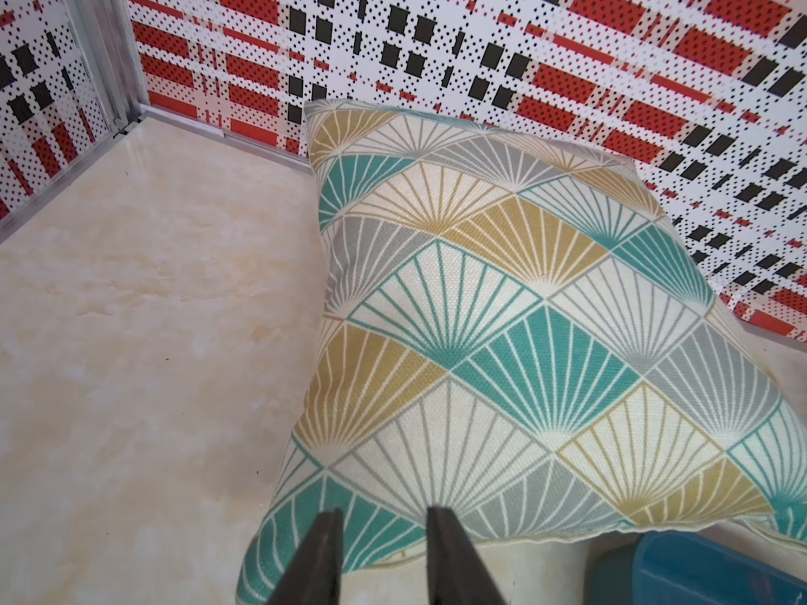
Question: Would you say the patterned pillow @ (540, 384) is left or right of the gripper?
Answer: right

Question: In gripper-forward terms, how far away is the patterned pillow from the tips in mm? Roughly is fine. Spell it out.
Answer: one hundred six millimetres

